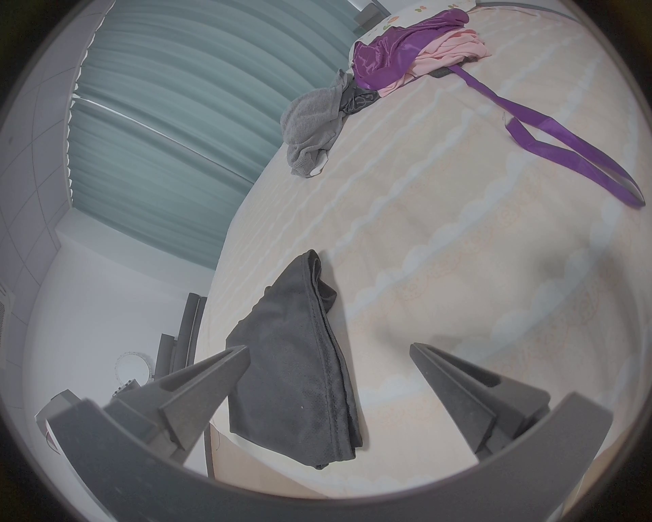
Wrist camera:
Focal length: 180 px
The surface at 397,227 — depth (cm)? 15.4 cm
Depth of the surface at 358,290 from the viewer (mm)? 163 mm
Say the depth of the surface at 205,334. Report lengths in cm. 68.8 cm
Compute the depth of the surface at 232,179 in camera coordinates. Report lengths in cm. 147.8 cm
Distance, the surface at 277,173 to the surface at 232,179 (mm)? 1135 mm
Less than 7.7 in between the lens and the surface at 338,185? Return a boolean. False
